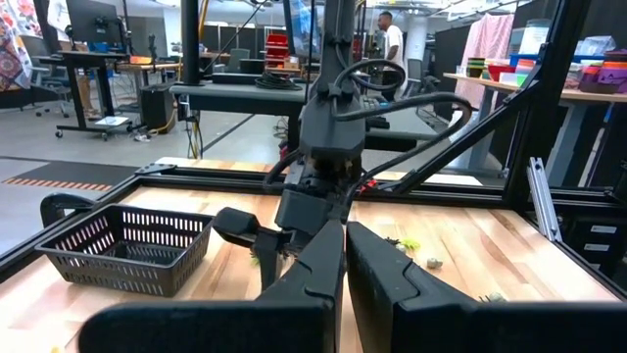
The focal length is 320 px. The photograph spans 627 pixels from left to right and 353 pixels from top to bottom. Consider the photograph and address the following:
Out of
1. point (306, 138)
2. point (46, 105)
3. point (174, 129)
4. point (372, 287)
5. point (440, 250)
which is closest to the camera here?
point (372, 287)

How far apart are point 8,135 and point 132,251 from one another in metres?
4.507

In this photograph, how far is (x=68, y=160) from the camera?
2.938 m

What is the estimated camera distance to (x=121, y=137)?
12.078 ft

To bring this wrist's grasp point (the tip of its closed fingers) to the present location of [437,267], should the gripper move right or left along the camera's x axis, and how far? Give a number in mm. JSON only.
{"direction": "right", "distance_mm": 152}

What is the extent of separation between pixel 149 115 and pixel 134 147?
46.2 centimetres

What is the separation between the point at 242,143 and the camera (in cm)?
358.7

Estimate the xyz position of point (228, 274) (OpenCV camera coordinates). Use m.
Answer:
(-0.107, 0.116, 0.387)

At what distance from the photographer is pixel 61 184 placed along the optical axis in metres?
2.468

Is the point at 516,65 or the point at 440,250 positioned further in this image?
the point at 516,65

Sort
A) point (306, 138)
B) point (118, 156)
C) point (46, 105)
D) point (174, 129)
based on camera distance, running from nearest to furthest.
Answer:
point (306, 138), point (118, 156), point (174, 129), point (46, 105)

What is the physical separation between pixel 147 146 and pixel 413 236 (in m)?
3.569

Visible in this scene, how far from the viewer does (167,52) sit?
4.708 m

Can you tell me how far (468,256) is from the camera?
44.9 centimetres

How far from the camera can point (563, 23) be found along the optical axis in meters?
0.484

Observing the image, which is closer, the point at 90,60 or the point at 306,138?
the point at 306,138

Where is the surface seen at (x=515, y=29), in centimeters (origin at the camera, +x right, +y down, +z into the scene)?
(180.4, -134.9, 283.7)

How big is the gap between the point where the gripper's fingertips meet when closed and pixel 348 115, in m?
0.194

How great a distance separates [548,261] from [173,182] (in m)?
0.636

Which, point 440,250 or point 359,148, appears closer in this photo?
point 359,148

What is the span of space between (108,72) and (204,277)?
4329mm

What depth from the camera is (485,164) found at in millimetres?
3206

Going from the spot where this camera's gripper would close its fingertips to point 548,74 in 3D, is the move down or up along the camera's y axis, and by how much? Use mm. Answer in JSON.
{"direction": "up", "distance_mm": 190}

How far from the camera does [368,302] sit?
77 mm

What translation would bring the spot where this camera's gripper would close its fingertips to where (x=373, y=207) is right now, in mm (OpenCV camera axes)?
(95, 32, 471)

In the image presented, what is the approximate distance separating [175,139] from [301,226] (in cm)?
383.1

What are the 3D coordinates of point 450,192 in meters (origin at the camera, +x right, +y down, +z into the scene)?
(0.265, 0.026, 0.626)
